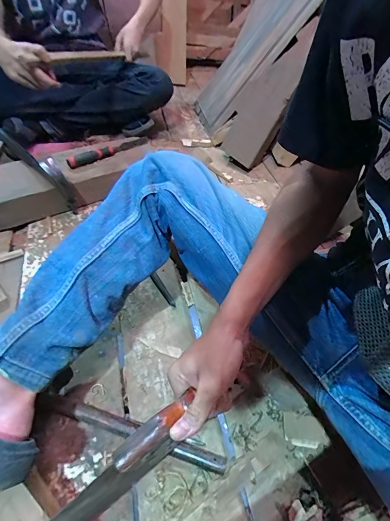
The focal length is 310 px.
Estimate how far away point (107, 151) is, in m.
0.862
